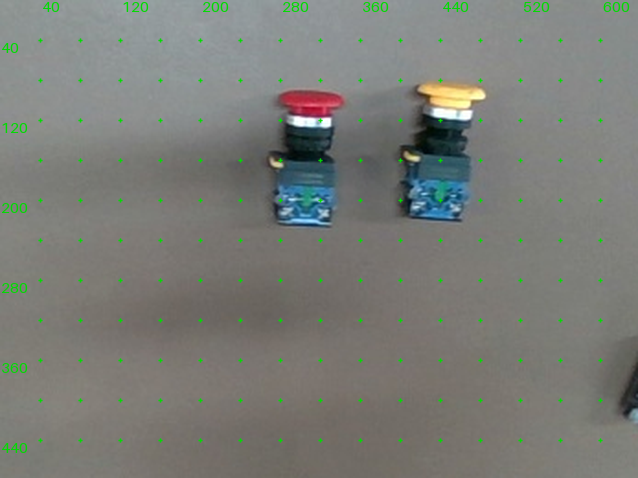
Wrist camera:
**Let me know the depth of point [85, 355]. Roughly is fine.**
That's 466 mm.

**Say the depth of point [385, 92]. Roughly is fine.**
It's about 447 mm away.

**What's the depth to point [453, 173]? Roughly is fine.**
Somewhere near 438 mm.

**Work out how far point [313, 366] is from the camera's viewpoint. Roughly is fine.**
Close to 488 mm.

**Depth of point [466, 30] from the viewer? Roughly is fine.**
445 mm from the camera.

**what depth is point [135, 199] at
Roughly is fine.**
That's 445 mm.

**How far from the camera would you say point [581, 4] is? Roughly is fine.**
449 mm.

